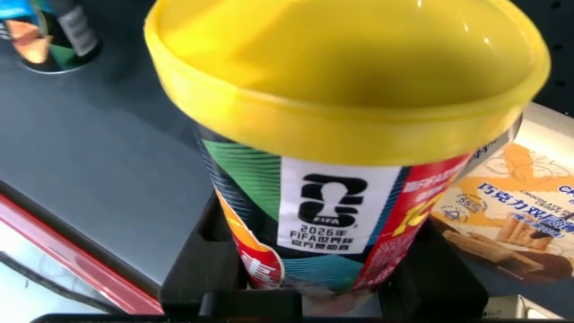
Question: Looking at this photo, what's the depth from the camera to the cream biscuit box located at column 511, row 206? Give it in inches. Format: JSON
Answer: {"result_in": 7.4}

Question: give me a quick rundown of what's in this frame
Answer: A can with a big yellow lid and a FIFA World Cup 2026 logo fills the middle, right at the black gripper. A box with pictures of biscuits or wafers on it is at the right edge, and part of another dark can-like item is at the top left. They're over a dark grey surface with a red edge at the lower left.

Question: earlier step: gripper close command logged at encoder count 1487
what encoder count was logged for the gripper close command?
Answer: 1487 counts

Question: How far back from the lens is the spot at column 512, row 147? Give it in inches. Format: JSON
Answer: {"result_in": 6.3}

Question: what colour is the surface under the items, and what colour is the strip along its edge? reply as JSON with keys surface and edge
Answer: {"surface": "dark grey", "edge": "red"}

